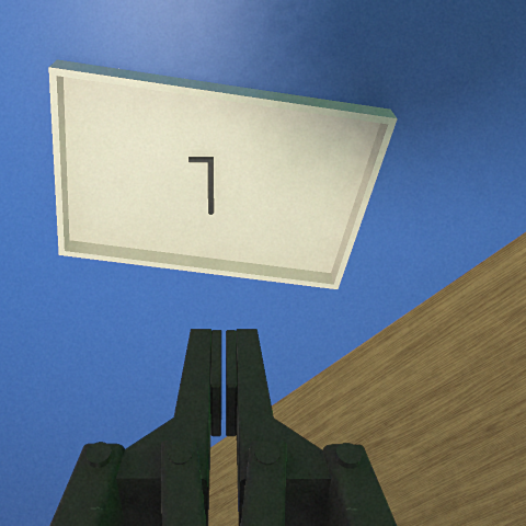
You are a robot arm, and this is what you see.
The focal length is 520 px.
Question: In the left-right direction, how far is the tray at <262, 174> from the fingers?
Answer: 0.030 m right.

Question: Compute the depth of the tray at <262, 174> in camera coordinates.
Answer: 0.403 m.

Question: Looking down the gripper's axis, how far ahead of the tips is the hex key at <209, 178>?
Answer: 0.271 m.

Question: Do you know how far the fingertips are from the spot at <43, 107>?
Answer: 0.310 m.

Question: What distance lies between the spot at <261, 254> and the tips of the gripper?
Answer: 0.317 m.

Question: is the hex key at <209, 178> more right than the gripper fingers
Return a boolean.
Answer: False

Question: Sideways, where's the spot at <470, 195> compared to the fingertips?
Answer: 0.197 m right.

